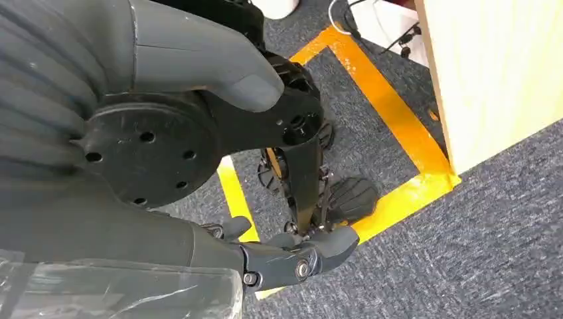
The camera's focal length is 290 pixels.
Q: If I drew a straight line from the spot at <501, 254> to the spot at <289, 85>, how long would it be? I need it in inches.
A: 17.6
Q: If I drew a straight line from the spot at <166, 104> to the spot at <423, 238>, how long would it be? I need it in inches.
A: 19.7
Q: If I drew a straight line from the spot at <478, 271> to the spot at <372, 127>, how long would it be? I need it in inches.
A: 12.8
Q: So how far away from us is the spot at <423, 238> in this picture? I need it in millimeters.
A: 512
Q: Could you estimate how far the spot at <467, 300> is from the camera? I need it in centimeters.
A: 45.7
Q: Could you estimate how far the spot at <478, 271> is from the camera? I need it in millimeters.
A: 462
